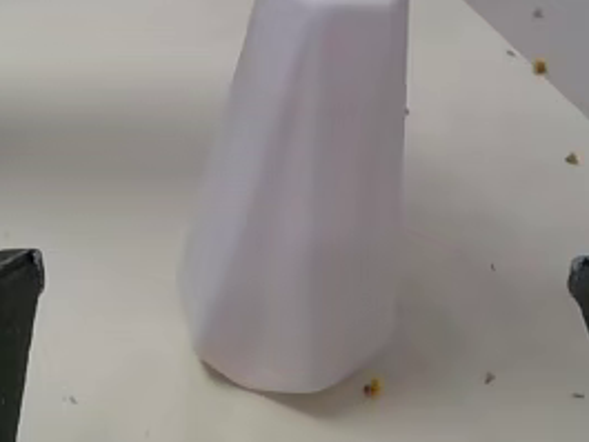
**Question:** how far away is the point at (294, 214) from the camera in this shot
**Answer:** About 26.8 centimeters

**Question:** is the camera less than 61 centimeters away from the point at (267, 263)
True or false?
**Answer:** True

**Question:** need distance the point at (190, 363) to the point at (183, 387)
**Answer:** About 1.1 centimeters

